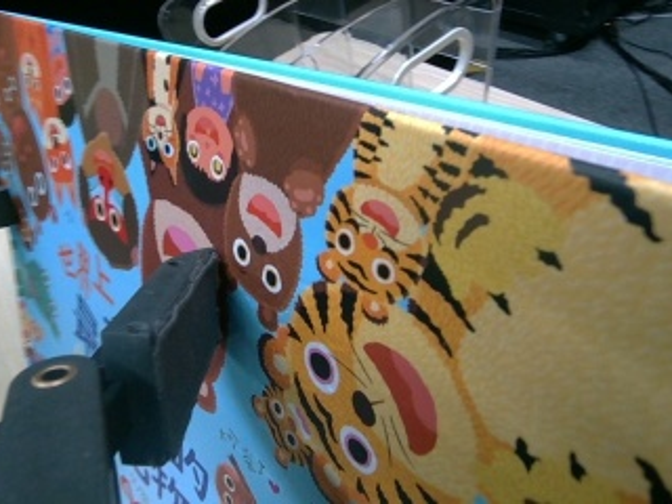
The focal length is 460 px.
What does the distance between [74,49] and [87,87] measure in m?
0.014

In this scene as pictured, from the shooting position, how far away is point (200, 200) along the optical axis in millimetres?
96

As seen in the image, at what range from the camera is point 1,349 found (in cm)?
35.3

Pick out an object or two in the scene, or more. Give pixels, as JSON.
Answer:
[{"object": "cover", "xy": [456, 316]}]

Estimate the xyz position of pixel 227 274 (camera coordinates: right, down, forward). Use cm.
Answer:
(-2.2, 0.5, 9.4)

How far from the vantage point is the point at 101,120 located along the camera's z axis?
13.6 centimetres

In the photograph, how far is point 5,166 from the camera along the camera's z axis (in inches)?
8.42

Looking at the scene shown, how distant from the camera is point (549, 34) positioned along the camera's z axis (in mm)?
1609

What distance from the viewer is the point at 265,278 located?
0.280ft

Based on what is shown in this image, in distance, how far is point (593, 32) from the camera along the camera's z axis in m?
1.584

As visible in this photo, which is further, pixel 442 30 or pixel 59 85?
pixel 442 30

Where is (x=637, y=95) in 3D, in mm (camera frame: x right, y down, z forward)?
(898, -467, 1396)

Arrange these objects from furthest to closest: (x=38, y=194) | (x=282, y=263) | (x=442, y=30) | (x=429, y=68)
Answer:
1. (x=429, y=68)
2. (x=442, y=30)
3. (x=38, y=194)
4. (x=282, y=263)

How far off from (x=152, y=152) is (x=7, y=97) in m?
0.144

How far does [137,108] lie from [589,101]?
5.235 feet

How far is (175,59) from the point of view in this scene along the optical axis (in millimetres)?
91

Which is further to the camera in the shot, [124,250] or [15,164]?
[15,164]

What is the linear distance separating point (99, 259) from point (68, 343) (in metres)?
0.079
